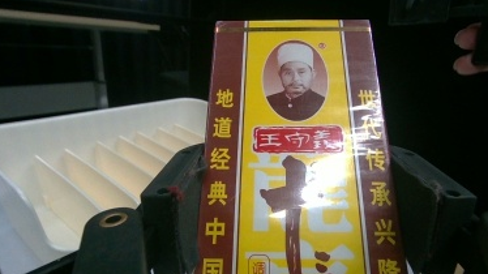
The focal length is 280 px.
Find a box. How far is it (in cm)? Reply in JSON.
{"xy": [300, 239], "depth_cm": 7.2}
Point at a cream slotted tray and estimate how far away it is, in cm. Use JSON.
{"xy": [76, 162], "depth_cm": 26.6}
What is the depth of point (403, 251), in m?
0.071
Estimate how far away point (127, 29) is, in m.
1.227
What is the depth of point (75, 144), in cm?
28.5
